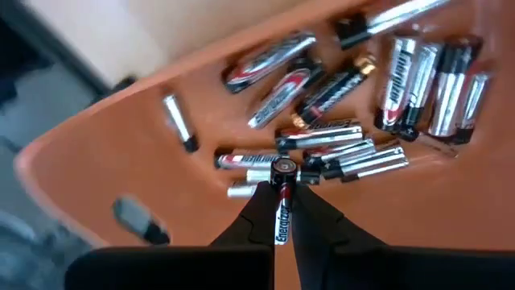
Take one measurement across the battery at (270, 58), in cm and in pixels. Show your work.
Real size: about 4.9 cm
Opposite edges: (225, 84), (314, 35)
Size in the image = sqrt((314 - 225)^2 + (84 - 35)^2) = 102 px
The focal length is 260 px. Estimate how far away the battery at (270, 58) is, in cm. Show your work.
Depth = focal length * real size / size in the image = 260 * 4.9 / 102 = 12.5 cm
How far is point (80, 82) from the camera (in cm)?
15.8
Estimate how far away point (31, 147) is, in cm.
8.4
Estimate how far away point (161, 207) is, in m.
0.14
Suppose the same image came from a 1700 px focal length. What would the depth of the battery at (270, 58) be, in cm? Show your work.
Depth = focal length * real size / size in the image = 1700 * 4.9 / 102 = 81.7 cm
